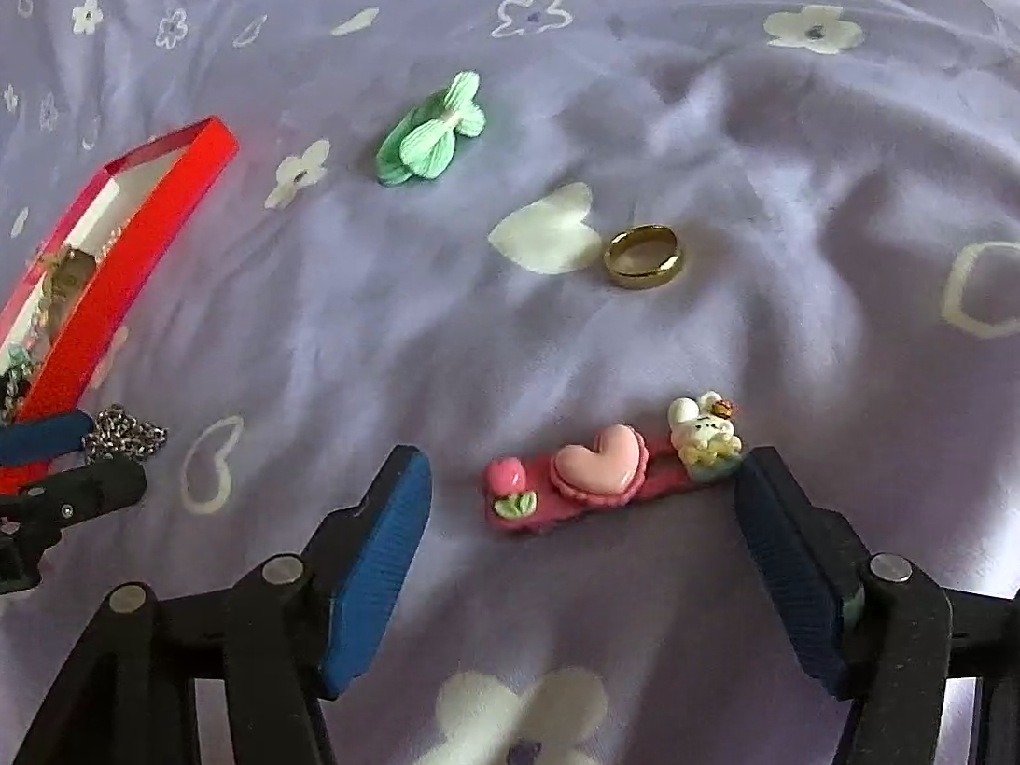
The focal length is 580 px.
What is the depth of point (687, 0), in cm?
24.8
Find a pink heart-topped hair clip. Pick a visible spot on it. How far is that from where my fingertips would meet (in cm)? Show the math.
Where the fingertips would meet: pixel (582, 465), depth ≈ 12.9 cm
Pink heart-topped hair clip: pixel (537, 493), depth ≈ 11.9 cm
Ahead = object depth − fingertip depth = 11.9 − 12.9 = -1.0 cm
Right of the fingertips ≈ -1.0 cm
Down from the fingertips ≈ 0.4 cm
Straight-line distance = √(ahead² + right² + down²) = √((-1.0)² + (-1.0)² + 0.4²) = 1.5 cm
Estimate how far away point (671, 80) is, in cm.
21.3
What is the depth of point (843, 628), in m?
0.065
